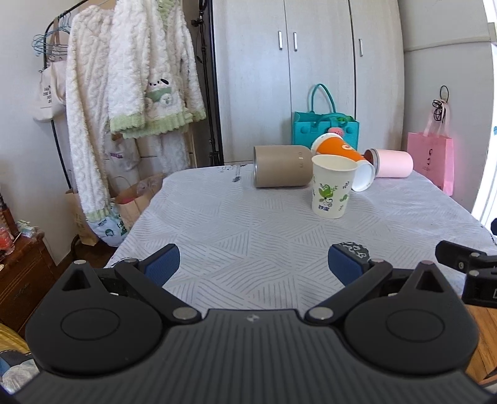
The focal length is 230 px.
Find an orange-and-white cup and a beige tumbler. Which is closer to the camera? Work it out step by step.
Orange-and-white cup: pixel (328, 143), depth ≈ 45.6 cm
Beige tumbler: pixel (278, 166), depth ≈ 39.3 cm
Depths: 39.3 < 45.6
Closer: beige tumbler
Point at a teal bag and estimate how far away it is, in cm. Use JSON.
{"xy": [309, 125], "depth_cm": 91.5}
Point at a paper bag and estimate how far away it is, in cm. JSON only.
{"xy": [88, 237], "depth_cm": 109.7}
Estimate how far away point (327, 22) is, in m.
0.883
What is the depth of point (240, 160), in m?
1.174
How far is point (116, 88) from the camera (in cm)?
58.3
